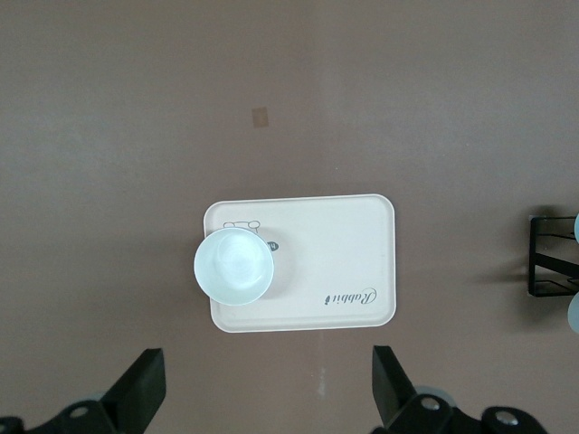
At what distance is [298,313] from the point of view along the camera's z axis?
0.587 meters

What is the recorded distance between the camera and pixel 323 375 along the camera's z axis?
1.971ft

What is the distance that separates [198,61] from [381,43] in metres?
0.285

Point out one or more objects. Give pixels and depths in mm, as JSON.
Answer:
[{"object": "bowl", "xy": [232, 264], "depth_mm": 563}]

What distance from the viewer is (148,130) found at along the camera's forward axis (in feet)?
1.829

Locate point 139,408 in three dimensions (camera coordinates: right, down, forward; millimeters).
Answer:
(-55, 68, 125)

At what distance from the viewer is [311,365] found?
59.9 cm

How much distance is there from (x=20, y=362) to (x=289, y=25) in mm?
723

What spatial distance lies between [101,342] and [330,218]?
446mm

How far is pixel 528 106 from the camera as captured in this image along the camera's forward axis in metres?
0.546

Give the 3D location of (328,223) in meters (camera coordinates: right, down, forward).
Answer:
(0.059, 0.005, 0.569)

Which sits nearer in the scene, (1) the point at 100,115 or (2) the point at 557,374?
(1) the point at 100,115

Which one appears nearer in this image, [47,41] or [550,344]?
[47,41]

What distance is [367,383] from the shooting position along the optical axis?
0.601 meters

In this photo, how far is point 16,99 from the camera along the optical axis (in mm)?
554

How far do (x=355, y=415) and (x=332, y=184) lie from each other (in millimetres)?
403

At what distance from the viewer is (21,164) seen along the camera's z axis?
566 mm

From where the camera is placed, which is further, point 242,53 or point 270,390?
point 270,390
